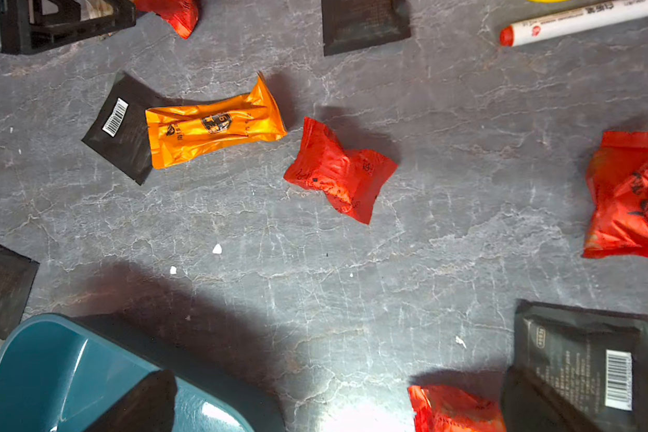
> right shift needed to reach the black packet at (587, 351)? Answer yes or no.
yes
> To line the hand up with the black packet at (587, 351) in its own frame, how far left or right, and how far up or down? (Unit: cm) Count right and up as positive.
(18.1, -11.9)
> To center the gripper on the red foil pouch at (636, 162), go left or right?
right
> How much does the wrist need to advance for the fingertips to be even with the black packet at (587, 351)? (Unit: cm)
11.6
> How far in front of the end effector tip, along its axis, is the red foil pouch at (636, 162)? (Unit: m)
0.159
